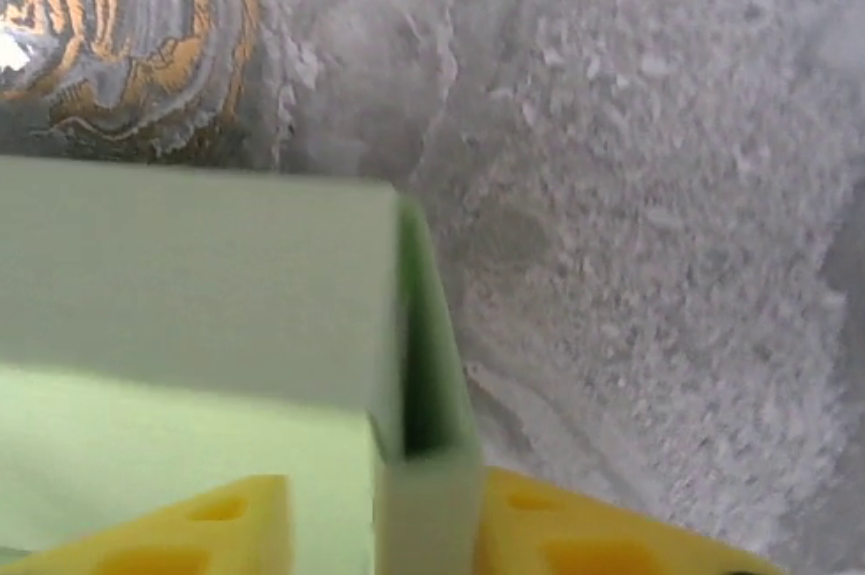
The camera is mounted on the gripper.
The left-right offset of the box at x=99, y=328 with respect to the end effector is 1.1in left.
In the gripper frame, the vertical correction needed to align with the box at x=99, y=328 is 1.3in up.
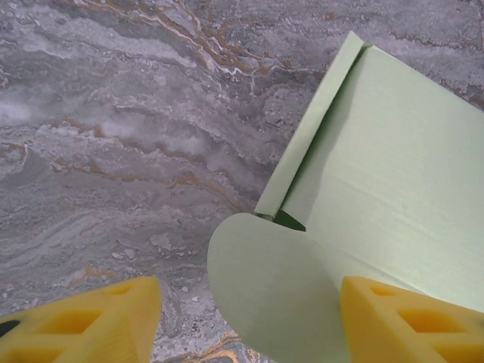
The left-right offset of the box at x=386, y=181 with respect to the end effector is 2.0in right.
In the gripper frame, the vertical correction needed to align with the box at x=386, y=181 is 0.9in up.
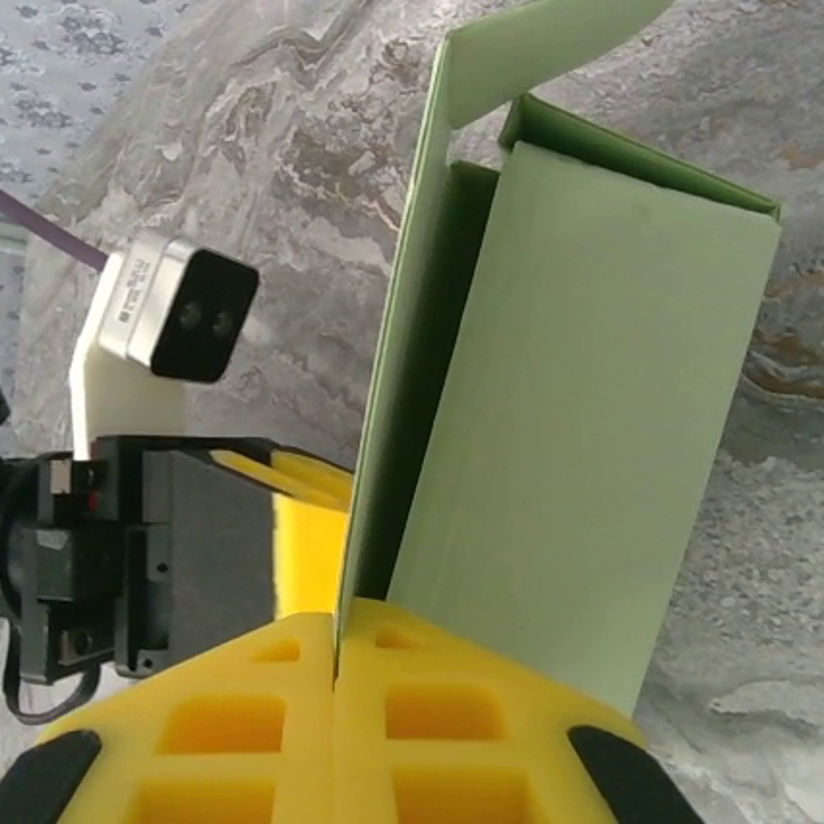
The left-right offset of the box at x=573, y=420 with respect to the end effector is 1.3in right.
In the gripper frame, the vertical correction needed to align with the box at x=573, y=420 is 0.8in up.
